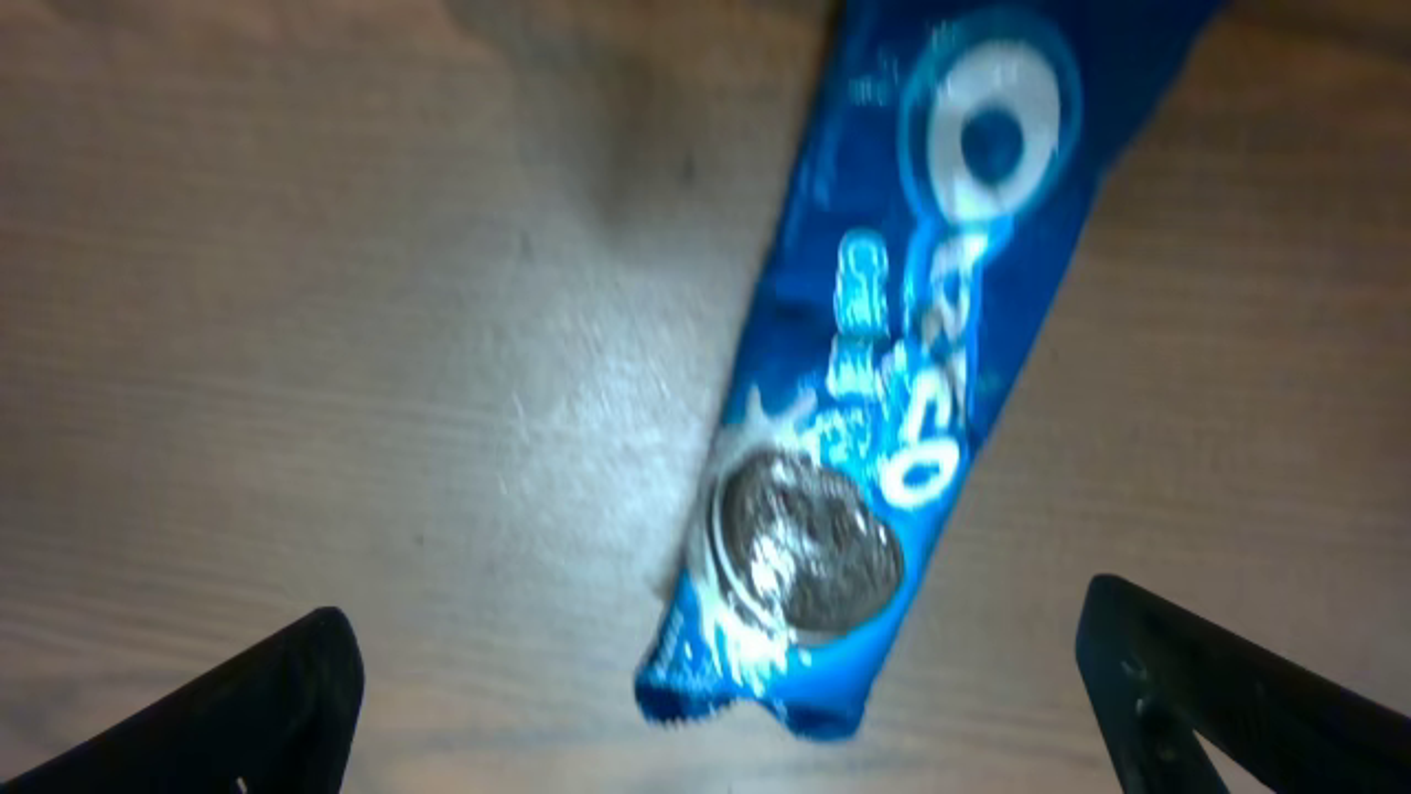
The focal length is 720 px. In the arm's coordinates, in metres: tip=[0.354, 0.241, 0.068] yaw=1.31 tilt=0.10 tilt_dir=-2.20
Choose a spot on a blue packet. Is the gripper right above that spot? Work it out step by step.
Blue packet: pixel (986, 98)
Where the gripper would land: (727, 457)
Gap right in the picture ≈ 0.038 m
Gap up in the picture ≈ 0.069 m
Picture right, in the arm's axes = (cos(yaw), sin(yaw)) = (cos(1.31), sin(1.31)) = (0.258, 0.966)
Picture up, in the arm's axes = (-sin(yaw), cos(yaw)) = (-0.966, 0.258)
Move = gap right × picture right + gap up × picture up = 0.038 × (0.258, 0.966) + 0.069 × (-0.966, 0.258) = (-0.057, 0.055) m
Goal = tip + move = (0.354, 0.241) + (-0.057, 0.055) = (0.297, 0.296) m
Distance to move = √((-0.057)² + 0.055²) = 0.079 m
Lined up (within 0.02 m)? 0.079 ≥ 0.02, so no
